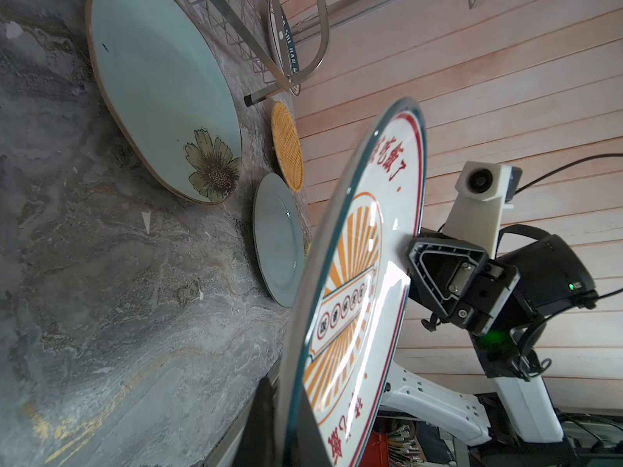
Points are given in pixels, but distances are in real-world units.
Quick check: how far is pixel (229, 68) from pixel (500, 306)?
Close to 0.430 metres.
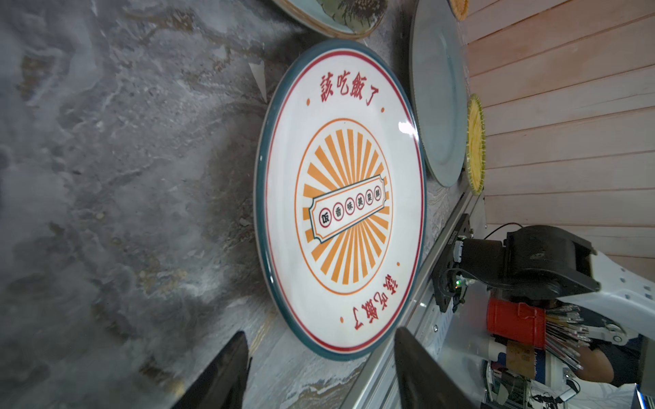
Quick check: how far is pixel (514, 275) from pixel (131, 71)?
Close to 0.409 metres.
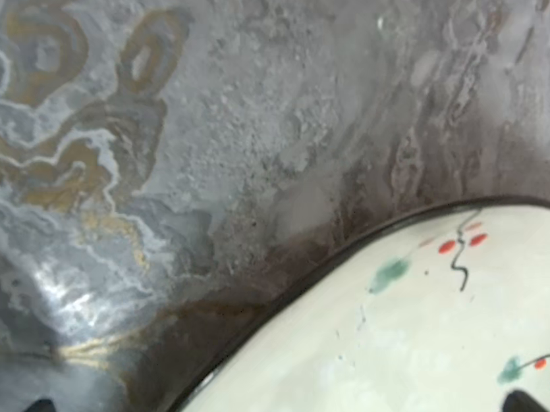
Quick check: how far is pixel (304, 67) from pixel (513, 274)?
Close to 0.102 metres.
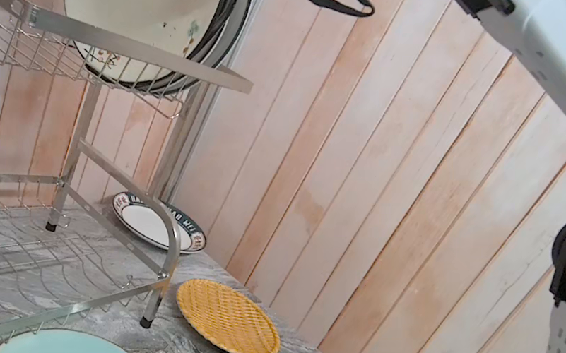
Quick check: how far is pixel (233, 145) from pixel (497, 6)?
Close to 0.682 metres.
